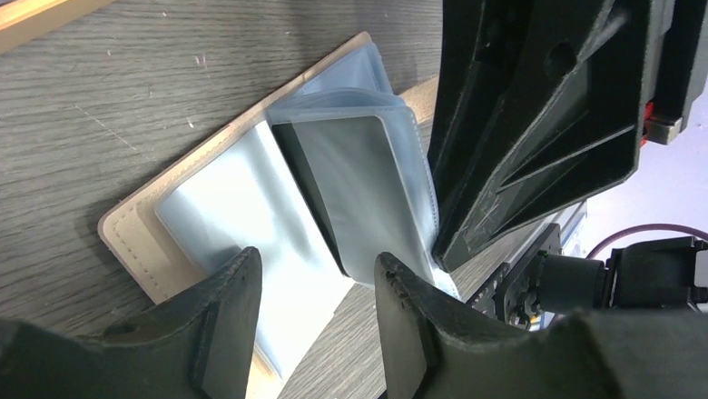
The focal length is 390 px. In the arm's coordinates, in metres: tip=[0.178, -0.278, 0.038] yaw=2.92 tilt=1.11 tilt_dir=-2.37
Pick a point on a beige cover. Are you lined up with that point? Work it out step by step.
Beige cover: pixel (137, 238)
Spot straight below the gripper: (284, 254)
Error right in the image ≈ -0.057 m
Error up in the image ≈ 0.010 m
Image right, in the arm's axes = (cos(yaw), sin(yaw)) = (cos(2.92), sin(2.92)) = (-0.976, 0.220)
Image up, in the arm's axes = (-sin(yaw), cos(yaw)) = (-0.220, -0.976)
Move = error right * image right + error up * image up = -0.057 * (-0.976, 0.220) + 0.010 * (-0.220, -0.976) = (0.053, -0.022) m
Target = tip + move = (0.178, -0.278) + (0.053, -0.022) = (0.231, -0.300) m
Distance to move = sqrt(0.053^2 + (-0.022)^2) = 0.057 m
Lined up (within 0.02 m)? 0.057 >= 0.02, so no
